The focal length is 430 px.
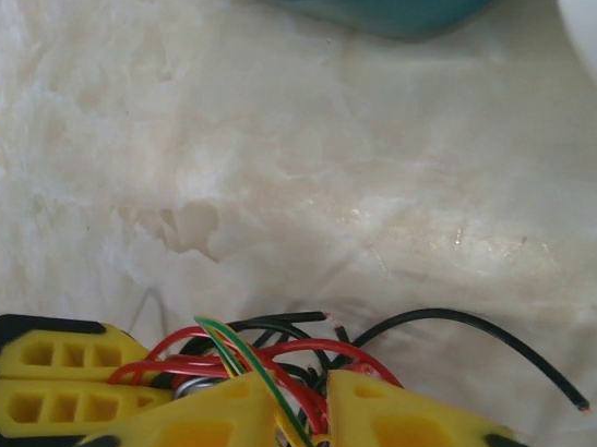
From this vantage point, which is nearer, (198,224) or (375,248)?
(375,248)

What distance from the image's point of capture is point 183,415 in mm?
70

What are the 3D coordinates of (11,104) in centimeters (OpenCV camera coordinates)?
(-20.6, -8.6, 30.7)

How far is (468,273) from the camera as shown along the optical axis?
0.135 meters

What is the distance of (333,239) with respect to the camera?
162mm

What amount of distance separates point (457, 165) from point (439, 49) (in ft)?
0.127

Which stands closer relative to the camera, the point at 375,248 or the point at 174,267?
the point at 375,248

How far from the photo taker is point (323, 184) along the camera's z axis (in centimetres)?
16.5

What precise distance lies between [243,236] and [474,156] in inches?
3.87

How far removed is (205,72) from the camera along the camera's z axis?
7.85 inches

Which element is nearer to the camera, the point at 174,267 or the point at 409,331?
the point at 409,331

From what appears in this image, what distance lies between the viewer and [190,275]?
20.6 centimetres

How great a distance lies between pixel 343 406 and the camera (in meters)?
0.073

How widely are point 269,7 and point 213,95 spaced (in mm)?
45

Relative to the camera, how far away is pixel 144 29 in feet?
0.735

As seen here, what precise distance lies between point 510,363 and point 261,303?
3.79 inches

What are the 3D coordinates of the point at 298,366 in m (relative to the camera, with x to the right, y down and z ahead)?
(0.000, 0.056, 0.166)

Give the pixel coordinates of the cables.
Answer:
[279, 354]
